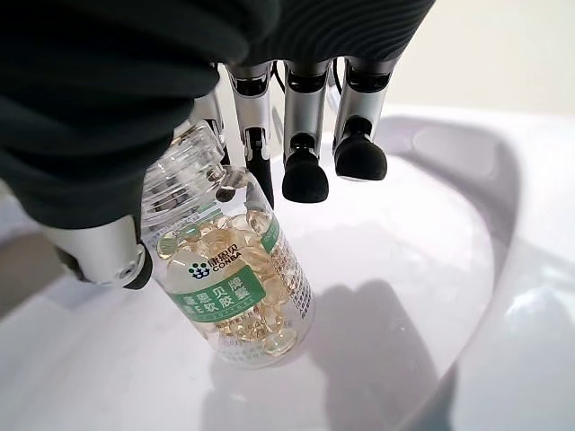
Input: How far away from the viewer does the spot at (283,319) sit?
Output: It's 10.0 cm away.
Input: At what distance from the camera does the spot at (166,237) appear?
Output: 7.8 cm or so.
Input: what is distance of the spot at (225,240) to the camera
Output: It's about 8.2 cm away.
Input: How far is the spot at (211,197) from me, looking through this camera?
Output: That's 7.9 cm.
